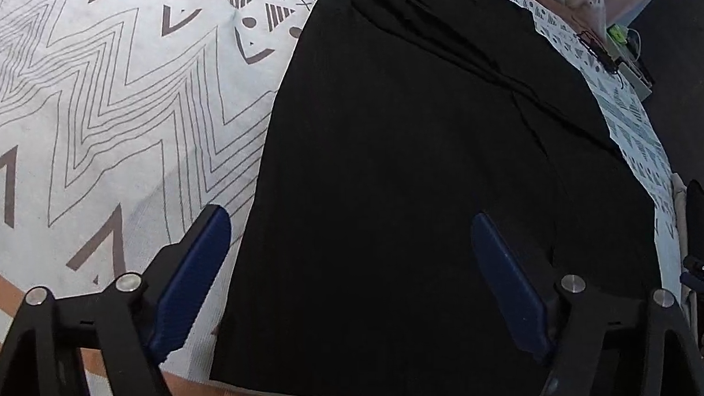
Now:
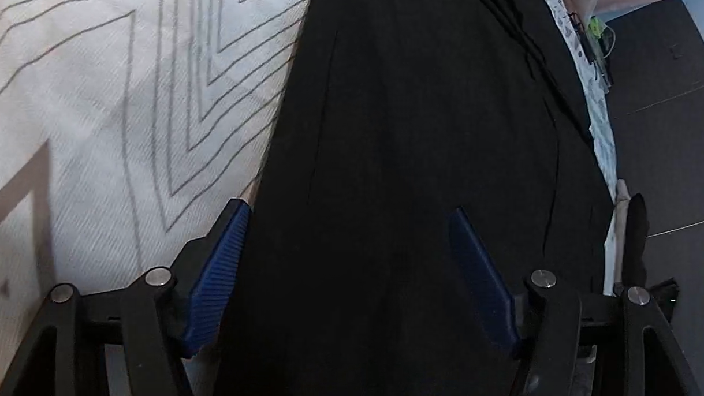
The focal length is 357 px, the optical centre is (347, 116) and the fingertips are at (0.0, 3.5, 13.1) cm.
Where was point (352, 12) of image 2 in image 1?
[304, 115]
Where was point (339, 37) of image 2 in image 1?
[295, 133]
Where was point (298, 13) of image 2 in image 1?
[266, 124]
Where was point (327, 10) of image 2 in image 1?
[285, 119]
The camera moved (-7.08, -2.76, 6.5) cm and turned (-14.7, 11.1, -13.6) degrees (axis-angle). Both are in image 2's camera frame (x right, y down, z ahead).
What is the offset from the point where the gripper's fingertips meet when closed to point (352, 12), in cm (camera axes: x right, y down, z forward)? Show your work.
Same point in image 1: (304, 115)
Lens distortion: small
Without the rotation = (304, 115) rotated by (14.7, -11.1, 13.6) degrees = (241, 0)
Parallax in x = 241 - 352 = -111 px
Pixels from centre = 241 - 347 = -106 px
Depth = (focal length · move right - pixels from centre · move ahead) / parallax = (357 · (-7.08) - (-106) · 6.5) / (-111) = (-2527.56 - (-689)) / (-111) = -1838.56 / (-111) = 16.6 cm
Right of the camera = (x - centre x) · depth / focal length = (352 - 347) · 16.6 / 357 = 0.2 cm
Down from the camera = (y - centre y) · depth / focal length = (12 - 116) · 16.6 / 357 = -4.8 cm
Offset = (right, down, depth) - fingertips = (0.2, -4.8, 16.6) - (0.0, 3.5, 13.1) = (0.2, -8.3, 3.5) cm
If I closed now, would that point be between the fingertips? no
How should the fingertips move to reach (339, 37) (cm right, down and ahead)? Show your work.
Same point in image 1: (295, 133)
Lens distortion: small
Without the rotation = (295, 133) rotated by (14.7, -11.1, 13.6) degrees = (228, 17)
Parallax in x = 228 - 339 = -111 px
Pixels from centre = 228 - 347 = -119 px
Depth = (focal length · move right - pixels from centre · move ahead) / parallax = (357 · (-7.08) - (-119) · 6.5) / (-111) = (-2527.56 - (-773.5)) / (-111) = -1754.06 / (-111) = 15.8 cm
Right of the camera = (x - centre x) · depth / focal length = (339 - 347) · 15.8 / 357 = -0.4 cm
Down from the camera = (y - centre y) · depth / focal length = (37 - 116) · 15.8 / 357 = -3.5 cm
Offset = (right, down, depth) - fingertips = (-0.4, -3.5, 15.8) - (0.0, 3.5, 13.1) = (-0.4, -7.0, 2.7) cm
If I closed now, would that point be between the fingertips? no
